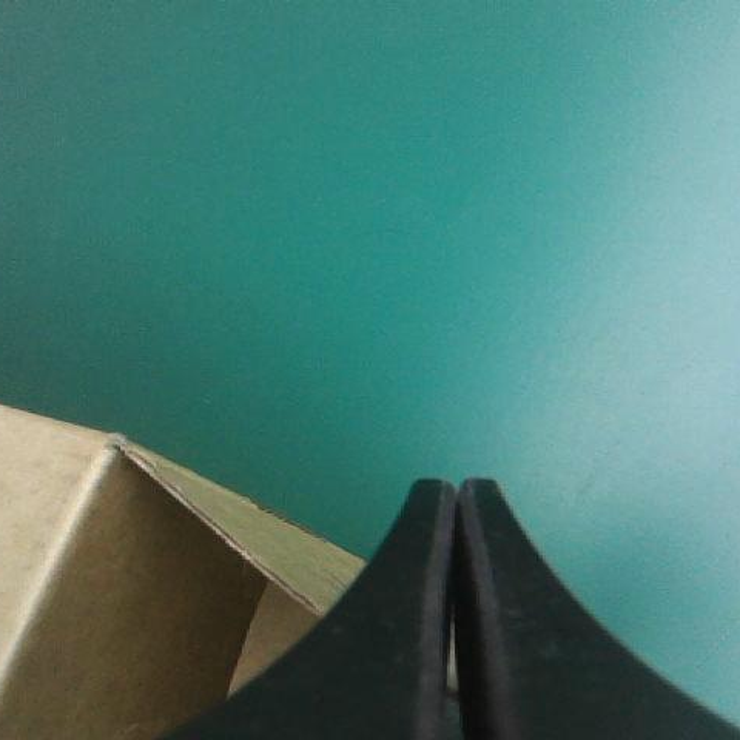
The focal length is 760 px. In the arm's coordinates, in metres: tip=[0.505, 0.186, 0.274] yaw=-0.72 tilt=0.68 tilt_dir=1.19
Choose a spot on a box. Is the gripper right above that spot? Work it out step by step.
Box: pixel (127, 589)
Going straight down, the gripper lands at: (570, 545)
Error right in the image ≈ -0.082 m
Error up in the image ≈ -0.012 m
Image right, in the arm's axes = (cos(yaw), sin(yaw)) = (cos(-0.72), sin(-0.72)) = (0.752, -0.659)
Image up, in the arm's axes = (-sin(yaw), cos(yaw)) = (0.659, 0.752)
Move = error right × image right + error up × image up = -0.082 × (0.752, -0.659) + (-0.012) × (0.659, 0.752) = (-0.070, 0.045) m
Target = tip + move = (0.505, 0.186) + (-0.070, 0.045) = (0.435, 0.231) m
Length of the move = √((-0.070)² + 0.045²) = 0.083 m
Lined up (within 0.02 m)? 0.083 ≥ 0.02, so no
